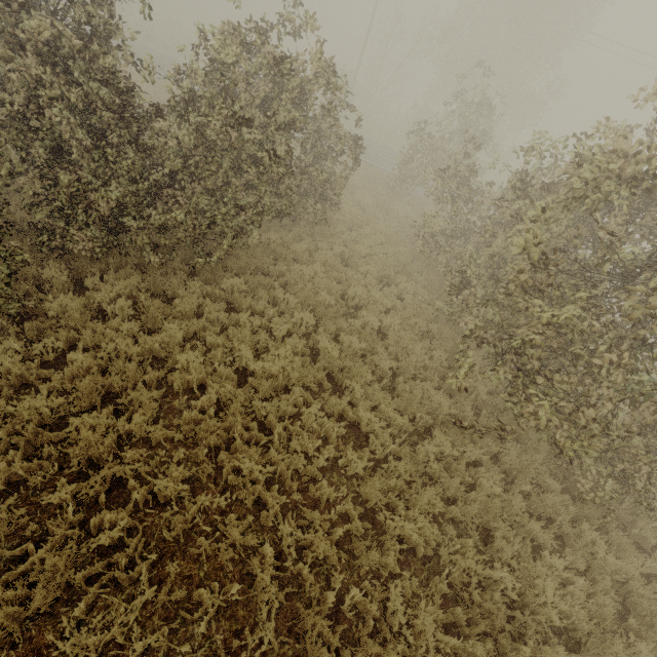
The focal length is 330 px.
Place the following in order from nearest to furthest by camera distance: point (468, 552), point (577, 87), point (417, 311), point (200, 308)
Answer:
point (468, 552)
point (200, 308)
point (417, 311)
point (577, 87)

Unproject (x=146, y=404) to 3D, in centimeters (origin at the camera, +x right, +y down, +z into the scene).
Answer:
(-293, 123, 528)

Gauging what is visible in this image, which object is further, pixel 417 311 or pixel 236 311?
pixel 417 311

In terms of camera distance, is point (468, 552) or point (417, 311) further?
point (417, 311)

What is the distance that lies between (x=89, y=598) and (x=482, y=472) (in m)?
6.18

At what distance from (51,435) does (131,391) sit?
116cm

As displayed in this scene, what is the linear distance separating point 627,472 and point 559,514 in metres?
1.41

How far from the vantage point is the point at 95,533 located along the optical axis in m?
4.18

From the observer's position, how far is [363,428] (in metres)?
6.40

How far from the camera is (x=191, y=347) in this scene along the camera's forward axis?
676 centimetres

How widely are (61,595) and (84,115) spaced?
681cm

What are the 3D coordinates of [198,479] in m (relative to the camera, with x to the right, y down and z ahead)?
(-1.97, 2.30, 4.99)

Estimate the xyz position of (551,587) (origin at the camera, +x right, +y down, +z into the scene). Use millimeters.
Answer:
(3332, 3868, 4902)

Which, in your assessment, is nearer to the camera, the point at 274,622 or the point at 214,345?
the point at 274,622

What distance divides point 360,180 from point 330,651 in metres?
17.4

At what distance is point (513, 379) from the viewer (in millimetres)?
5680

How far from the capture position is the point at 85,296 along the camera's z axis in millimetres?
6609

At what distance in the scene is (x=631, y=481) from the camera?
5641mm

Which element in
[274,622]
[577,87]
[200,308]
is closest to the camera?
[274,622]

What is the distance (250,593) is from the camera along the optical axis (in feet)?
12.9

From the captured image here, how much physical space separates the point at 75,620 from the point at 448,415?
641cm
